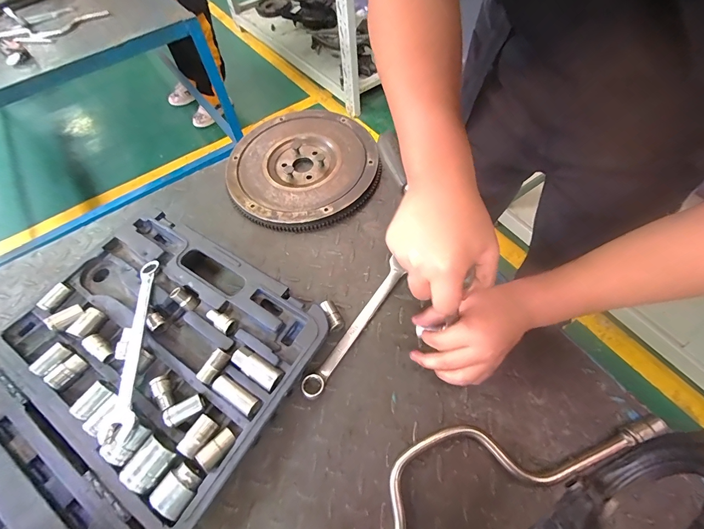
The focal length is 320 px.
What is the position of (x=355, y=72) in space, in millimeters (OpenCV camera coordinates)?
(17, -926, 1544)

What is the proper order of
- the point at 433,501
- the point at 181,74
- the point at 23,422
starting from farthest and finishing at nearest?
the point at 181,74
the point at 23,422
the point at 433,501

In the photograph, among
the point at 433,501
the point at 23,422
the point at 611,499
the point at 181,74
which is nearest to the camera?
the point at 611,499

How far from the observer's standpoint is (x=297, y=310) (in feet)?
1.35

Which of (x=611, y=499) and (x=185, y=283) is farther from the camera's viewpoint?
(x=185, y=283)

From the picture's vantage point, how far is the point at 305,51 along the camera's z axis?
1.96 m

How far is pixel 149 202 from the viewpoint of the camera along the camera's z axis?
0.57 metres

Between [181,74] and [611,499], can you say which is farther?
[181,74]

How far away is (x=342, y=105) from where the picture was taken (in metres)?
1.87

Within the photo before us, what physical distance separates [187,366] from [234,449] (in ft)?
0.39

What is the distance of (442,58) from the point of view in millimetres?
299

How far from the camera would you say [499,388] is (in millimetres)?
385

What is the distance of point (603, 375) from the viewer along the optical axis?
0.38 metres

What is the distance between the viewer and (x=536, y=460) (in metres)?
0.34

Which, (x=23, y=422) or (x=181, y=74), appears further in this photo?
(x=181, y=74)

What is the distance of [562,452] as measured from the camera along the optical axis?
1.136 ft

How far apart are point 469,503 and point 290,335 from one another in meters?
0.27

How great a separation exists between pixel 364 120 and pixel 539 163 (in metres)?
1.35

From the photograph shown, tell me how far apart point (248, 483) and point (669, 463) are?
37.8cm

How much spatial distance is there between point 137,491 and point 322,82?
2008mm

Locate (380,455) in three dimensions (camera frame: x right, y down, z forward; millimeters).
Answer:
(31, 213, 357)

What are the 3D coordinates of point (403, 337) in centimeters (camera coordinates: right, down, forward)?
(6.8, 9.6, 42.2)

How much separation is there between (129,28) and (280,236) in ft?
3.37
